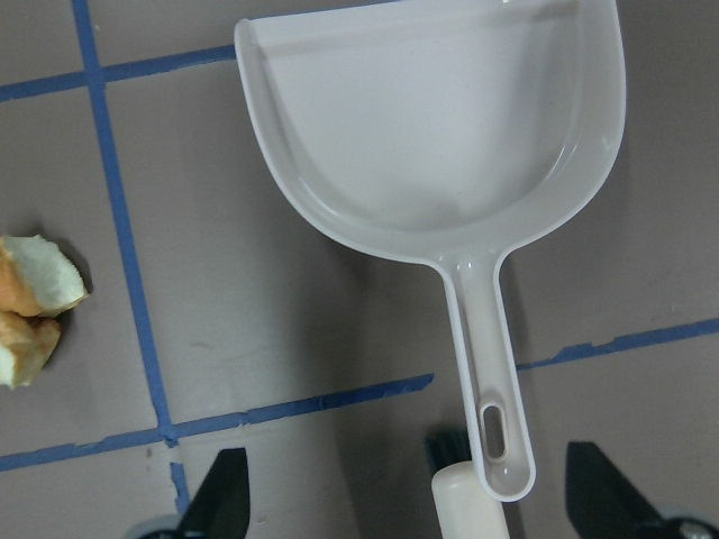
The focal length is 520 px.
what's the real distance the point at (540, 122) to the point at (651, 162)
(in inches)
Around 3.2 in.
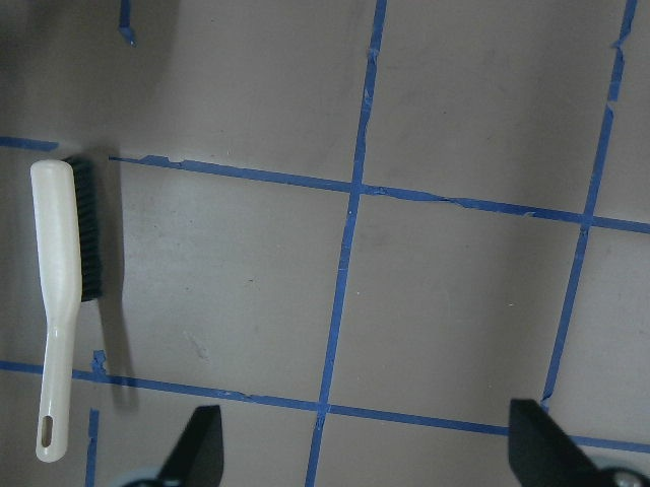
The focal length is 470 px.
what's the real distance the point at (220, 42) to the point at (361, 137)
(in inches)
Around 6.4 in.
